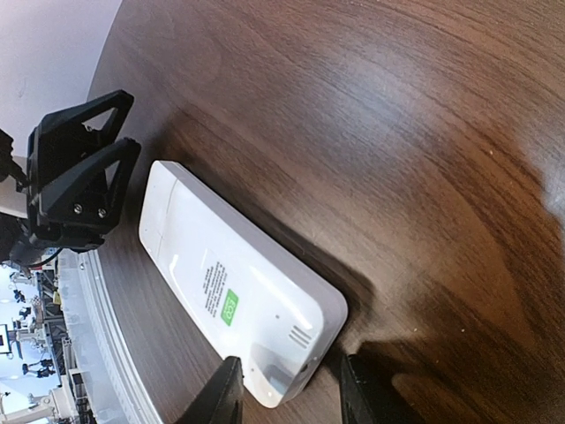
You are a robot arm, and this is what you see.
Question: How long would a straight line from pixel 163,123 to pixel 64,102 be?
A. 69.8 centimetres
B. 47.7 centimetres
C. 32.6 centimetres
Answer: B

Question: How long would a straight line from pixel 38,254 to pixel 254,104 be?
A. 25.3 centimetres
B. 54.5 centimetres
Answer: A

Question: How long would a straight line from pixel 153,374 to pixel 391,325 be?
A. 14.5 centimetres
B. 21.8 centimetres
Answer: B

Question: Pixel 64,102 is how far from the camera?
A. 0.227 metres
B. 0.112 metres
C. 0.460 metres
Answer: C

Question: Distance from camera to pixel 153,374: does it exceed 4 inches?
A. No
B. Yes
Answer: B

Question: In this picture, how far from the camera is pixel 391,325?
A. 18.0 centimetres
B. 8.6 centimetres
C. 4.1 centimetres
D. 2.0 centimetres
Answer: B

